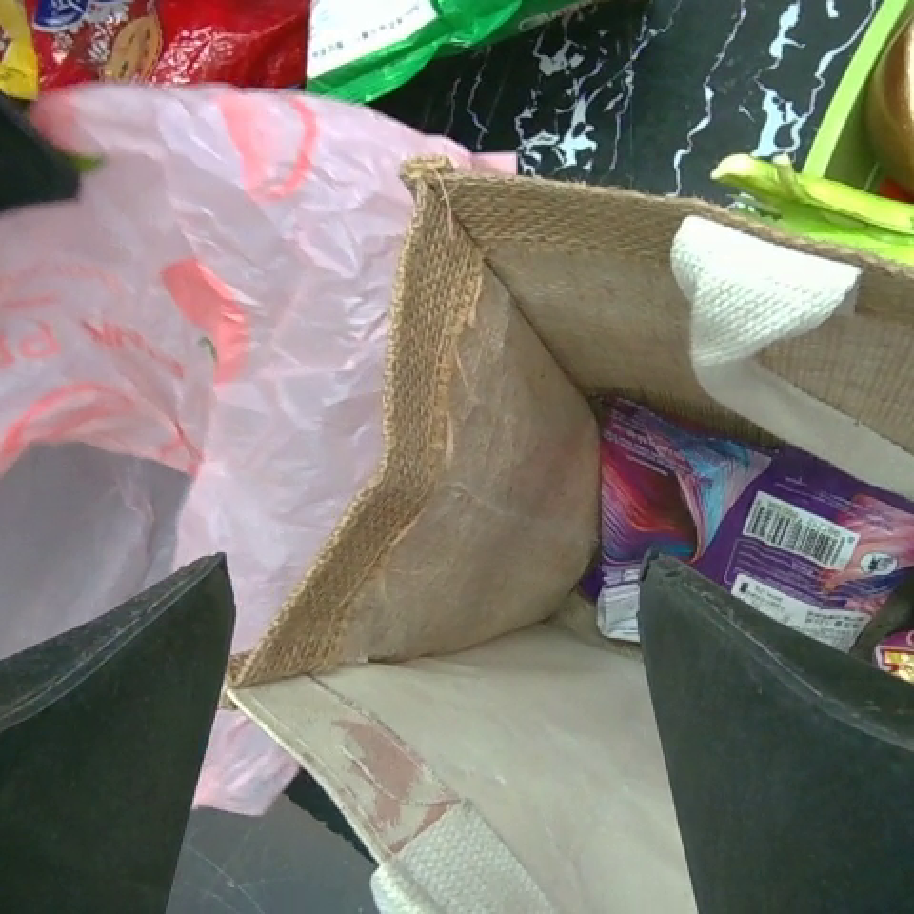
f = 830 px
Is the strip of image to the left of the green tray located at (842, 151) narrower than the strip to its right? no
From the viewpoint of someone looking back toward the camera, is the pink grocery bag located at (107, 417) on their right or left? right
